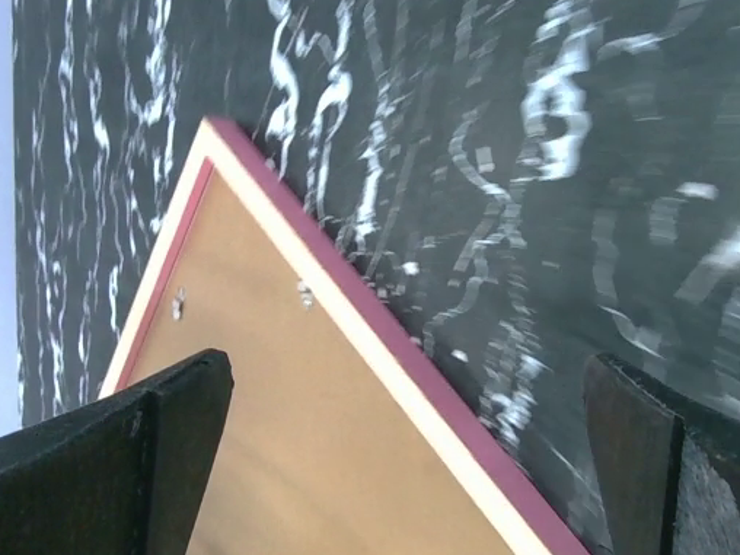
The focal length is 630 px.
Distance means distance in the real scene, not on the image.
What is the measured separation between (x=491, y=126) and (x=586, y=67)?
4.7cm

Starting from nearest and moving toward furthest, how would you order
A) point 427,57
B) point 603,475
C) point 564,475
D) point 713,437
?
1. point 713,437
2. point 603,475
3. point 564,475
4. point 427,57

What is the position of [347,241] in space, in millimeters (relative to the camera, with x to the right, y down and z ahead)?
(-11, -19, 335)

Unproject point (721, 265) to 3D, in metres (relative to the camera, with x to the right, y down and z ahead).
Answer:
(0.122, -0.004, 0.207)

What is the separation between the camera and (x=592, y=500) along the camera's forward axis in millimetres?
248

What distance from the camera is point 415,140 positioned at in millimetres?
297

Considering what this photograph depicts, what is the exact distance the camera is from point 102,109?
1.669 ft

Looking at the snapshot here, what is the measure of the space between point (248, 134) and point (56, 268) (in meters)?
0.311

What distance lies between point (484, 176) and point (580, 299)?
68mm

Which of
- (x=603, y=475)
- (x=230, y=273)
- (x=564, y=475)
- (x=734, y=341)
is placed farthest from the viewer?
(x=230, y=273)

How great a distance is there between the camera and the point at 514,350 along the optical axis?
10.57 inches

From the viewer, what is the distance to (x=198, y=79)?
16.34 inches

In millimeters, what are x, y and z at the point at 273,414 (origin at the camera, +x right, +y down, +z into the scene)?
(-56, 81, 377)

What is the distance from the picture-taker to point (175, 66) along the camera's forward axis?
43.3cm

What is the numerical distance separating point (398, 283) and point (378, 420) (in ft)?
0.227

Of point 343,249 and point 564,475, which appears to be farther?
point 343,249

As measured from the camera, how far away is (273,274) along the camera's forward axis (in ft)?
1.203

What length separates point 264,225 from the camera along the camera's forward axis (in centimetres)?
35.5

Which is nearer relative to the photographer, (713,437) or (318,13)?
(713,437)

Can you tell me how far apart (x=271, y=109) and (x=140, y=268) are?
190 millimetres

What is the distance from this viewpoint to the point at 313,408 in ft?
1.148

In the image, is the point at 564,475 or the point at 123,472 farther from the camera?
the point at 564,475

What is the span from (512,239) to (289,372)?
0.160 meters
